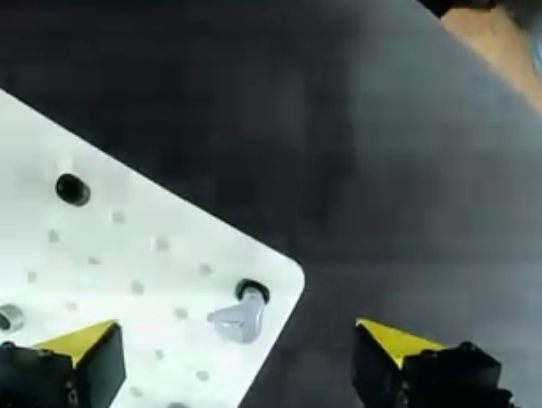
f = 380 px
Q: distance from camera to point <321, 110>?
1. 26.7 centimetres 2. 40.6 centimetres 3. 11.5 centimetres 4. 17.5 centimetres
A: 4
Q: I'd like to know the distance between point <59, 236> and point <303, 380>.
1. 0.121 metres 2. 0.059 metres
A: 1
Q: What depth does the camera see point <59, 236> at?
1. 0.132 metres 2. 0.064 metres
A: 1
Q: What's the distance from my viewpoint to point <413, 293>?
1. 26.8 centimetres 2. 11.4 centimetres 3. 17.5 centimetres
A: 3
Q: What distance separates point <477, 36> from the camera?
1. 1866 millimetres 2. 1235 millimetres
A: 2
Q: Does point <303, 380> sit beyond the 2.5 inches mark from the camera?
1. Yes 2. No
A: 1
